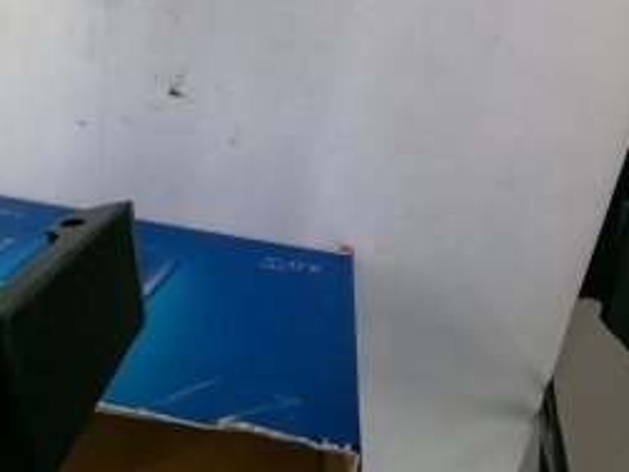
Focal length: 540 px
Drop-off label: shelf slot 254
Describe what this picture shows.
A blue box with a torn cardboard edge lies on a scuffed white surface, with a dark gripper part at the left.
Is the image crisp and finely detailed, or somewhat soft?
The image is somewhat soft, with little fine detail.
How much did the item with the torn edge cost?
Can't tell from the photo.
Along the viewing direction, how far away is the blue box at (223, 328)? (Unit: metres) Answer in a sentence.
The blue box at (223, 328) sits about 0.229 m away.
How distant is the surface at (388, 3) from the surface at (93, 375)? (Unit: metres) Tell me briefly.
Best guess: 0.255 m.
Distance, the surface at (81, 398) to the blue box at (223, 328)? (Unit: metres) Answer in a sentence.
It comes to 0.148 m.
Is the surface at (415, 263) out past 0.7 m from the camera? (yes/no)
No
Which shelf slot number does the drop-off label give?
The label gives shelf slot 254.
